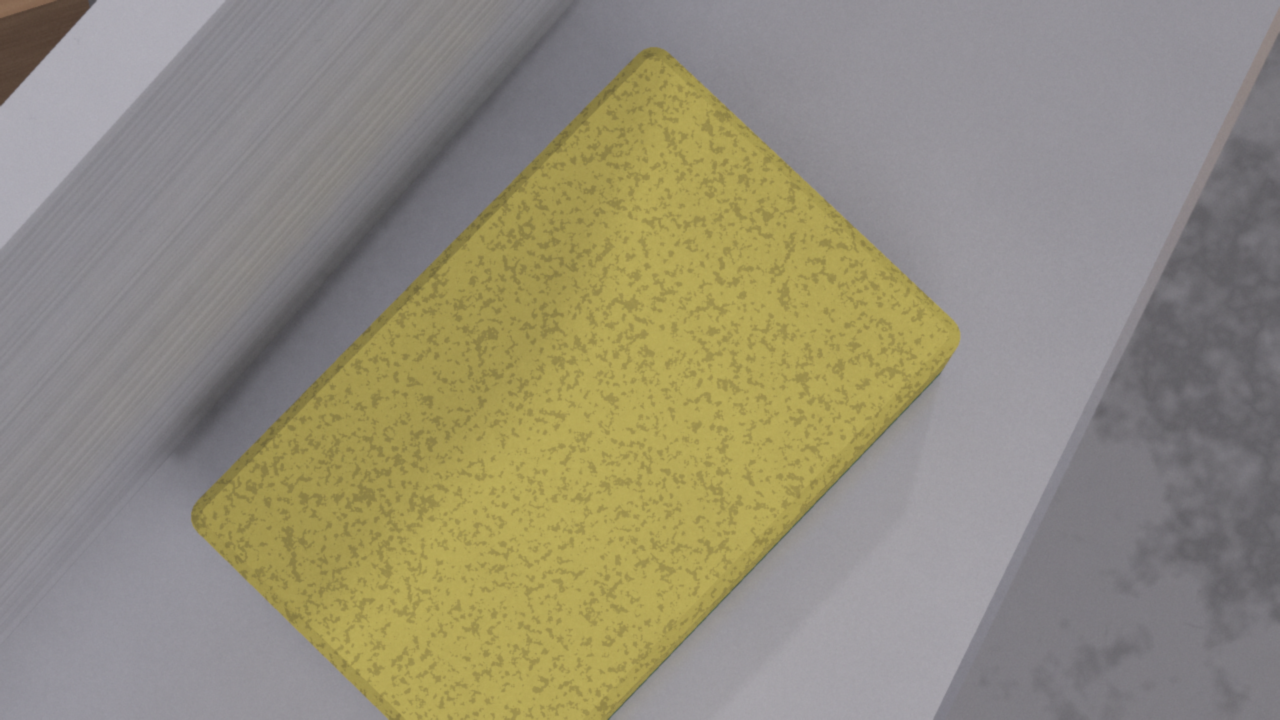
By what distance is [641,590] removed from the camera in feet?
1.701

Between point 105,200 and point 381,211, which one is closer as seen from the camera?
point 105,200

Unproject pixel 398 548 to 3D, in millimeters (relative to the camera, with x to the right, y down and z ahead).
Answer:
(-38, 30, 519)

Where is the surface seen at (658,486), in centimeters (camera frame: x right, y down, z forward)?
(0.3, 2.0, 52.1)

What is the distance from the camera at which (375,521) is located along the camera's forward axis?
52.0cm

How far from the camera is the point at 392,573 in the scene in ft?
1.702

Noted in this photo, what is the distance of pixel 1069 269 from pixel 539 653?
4.58 inches

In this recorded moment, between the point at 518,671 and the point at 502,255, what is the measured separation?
0.067 meters

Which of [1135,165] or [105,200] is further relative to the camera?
[1135,165]

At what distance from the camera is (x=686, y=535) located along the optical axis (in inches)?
20.45

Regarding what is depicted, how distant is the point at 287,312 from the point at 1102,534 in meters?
0.698

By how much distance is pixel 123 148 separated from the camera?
39.9 centimetres

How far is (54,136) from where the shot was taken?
388 millimetres

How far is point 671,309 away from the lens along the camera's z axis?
52.5cm

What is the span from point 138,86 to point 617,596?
157 mm

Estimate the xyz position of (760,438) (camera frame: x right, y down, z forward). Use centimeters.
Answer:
(1.9, 1.3, 52.2)

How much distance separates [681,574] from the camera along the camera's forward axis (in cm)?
51.9

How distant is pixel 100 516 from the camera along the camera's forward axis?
1.778 feet

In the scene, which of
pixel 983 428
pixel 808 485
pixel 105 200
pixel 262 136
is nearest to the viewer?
pixel 105 200

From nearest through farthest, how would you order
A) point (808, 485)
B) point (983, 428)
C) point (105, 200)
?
1. point (105, 200)
2. point (808, 485)
3. point (983, 428)

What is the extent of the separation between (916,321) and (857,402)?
0.016 metres

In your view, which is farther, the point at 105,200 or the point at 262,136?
the point at 262,136

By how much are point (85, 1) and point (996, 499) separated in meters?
0.182
